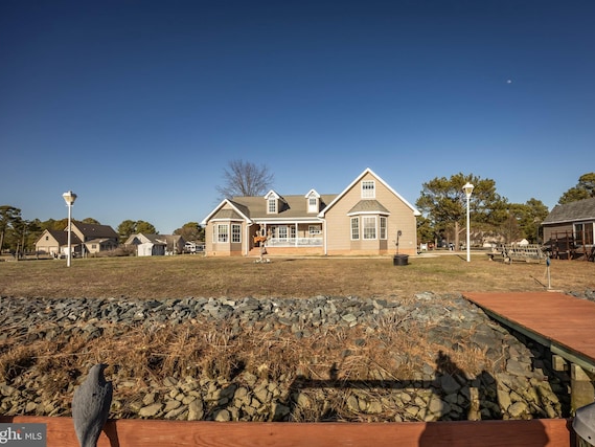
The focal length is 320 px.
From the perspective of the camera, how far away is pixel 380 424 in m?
1.80

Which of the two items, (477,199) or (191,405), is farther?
(477,199)

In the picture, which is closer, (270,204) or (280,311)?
(280,311)

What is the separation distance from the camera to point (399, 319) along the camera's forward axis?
6.45 m

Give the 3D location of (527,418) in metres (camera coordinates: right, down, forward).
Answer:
(3.18, 2.69, 4.26)

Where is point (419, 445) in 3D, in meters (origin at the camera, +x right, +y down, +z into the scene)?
(0.73, 1.32, 1.86)

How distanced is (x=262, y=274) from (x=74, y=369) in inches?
290

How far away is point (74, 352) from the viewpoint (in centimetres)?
609

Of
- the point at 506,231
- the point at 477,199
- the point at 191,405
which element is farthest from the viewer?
the point at 506,231

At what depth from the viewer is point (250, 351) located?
5.74m

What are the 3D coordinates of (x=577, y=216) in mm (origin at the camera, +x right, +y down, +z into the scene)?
(17985, -454, 19672)

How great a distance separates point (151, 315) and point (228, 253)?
775 inches

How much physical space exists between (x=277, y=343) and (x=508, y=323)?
4.11 metres

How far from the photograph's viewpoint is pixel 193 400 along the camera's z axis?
4740 millimetres

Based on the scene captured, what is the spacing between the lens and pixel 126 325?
6.93 m

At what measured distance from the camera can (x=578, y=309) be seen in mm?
5737

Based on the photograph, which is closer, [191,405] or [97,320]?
[191,405]

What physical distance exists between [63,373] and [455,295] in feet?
27.6

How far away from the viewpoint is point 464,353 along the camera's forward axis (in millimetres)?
5381

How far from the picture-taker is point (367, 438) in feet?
6.09

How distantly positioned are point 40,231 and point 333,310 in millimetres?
80147

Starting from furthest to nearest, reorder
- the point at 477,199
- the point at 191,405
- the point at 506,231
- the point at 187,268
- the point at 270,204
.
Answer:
the point at 506,231 → the point at 477,199 → the point at 270,204 → the point at 187,268 → the point at 191,405

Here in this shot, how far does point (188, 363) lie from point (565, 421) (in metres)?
5.21
